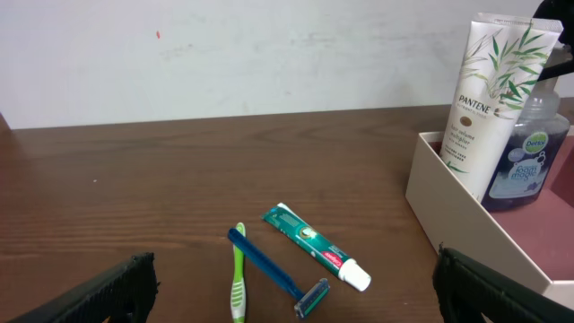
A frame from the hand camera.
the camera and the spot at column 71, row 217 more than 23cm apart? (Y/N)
Y
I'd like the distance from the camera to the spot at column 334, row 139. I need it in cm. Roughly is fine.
51cm
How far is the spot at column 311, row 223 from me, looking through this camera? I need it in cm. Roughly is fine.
34cm
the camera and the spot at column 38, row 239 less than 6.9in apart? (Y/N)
N
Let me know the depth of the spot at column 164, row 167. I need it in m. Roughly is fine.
0.46m
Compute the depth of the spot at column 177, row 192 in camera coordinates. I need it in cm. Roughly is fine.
40cm
